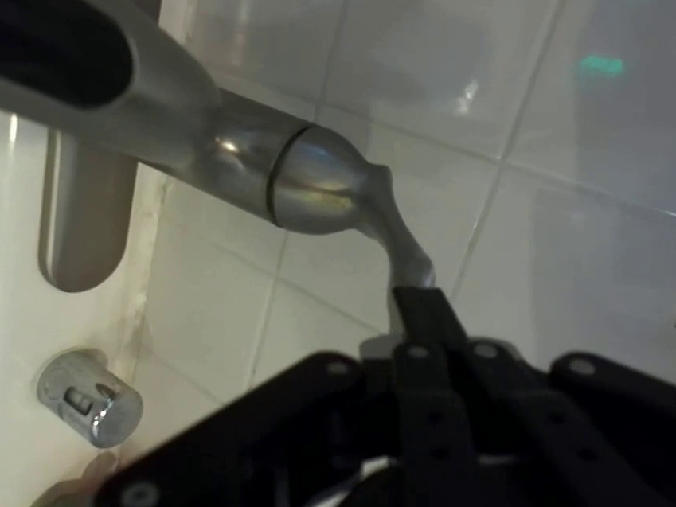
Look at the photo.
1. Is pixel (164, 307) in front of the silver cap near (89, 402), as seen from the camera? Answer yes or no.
No
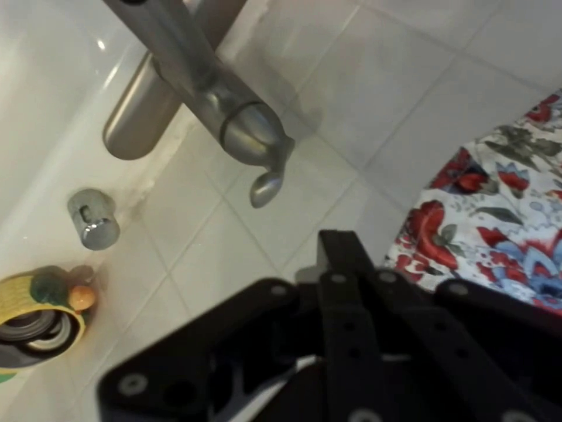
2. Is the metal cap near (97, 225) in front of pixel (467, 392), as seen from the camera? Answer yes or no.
No
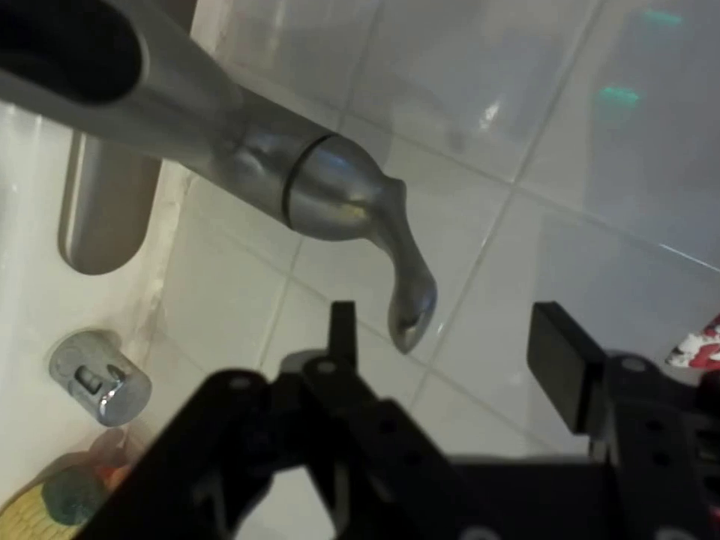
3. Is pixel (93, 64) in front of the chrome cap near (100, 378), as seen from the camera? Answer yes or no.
Yes
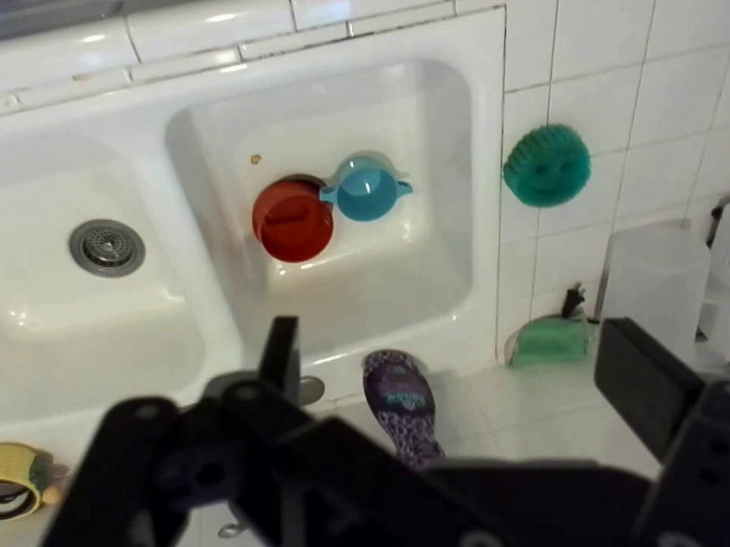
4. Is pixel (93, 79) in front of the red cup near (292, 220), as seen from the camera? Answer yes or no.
Yes
